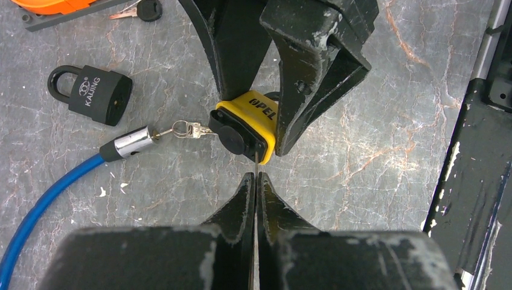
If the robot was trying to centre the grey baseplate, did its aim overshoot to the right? yes
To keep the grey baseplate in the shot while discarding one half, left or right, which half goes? right
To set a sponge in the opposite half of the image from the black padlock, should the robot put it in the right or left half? right
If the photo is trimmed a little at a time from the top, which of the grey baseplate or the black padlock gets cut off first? the grey baseplate
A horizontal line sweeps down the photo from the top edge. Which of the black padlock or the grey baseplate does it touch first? the grey baseplate
